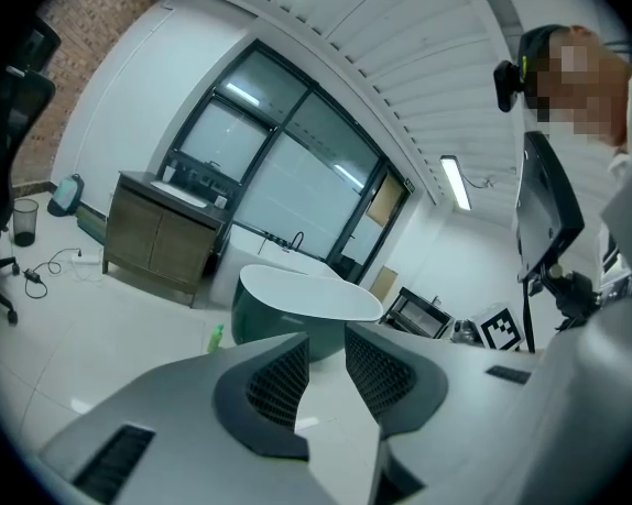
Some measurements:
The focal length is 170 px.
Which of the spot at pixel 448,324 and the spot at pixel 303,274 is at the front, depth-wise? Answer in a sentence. It's the spot at pixel 303,274.
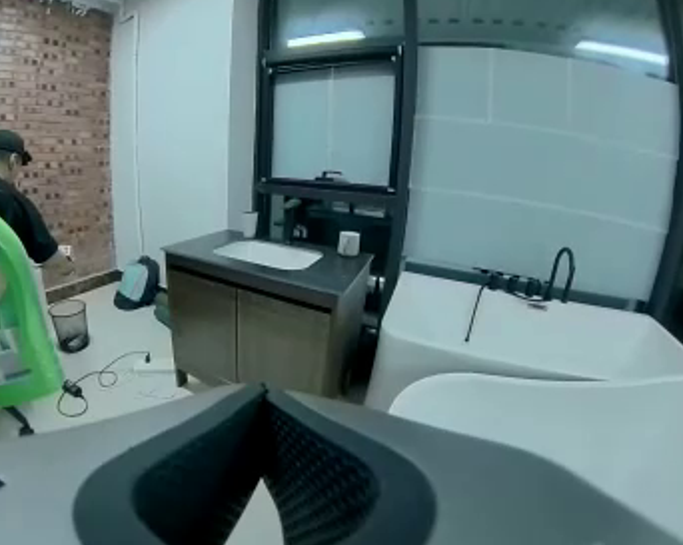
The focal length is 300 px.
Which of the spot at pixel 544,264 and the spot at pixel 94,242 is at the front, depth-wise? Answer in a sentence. It's the spot at pixel 544,264.
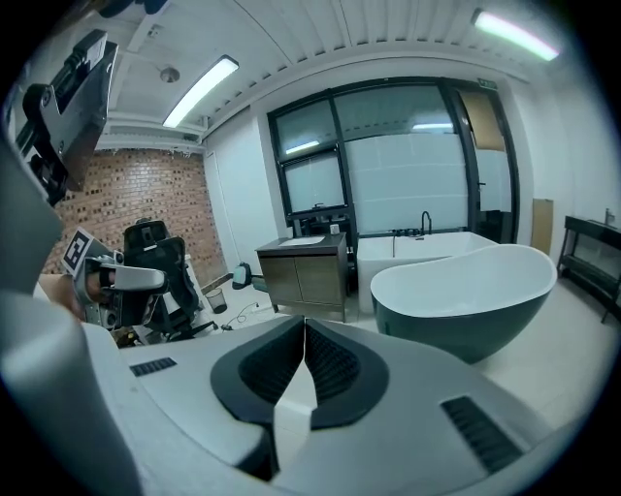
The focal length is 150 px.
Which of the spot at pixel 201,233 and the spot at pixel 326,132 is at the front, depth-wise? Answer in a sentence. It's the spot at pixel 326,132.
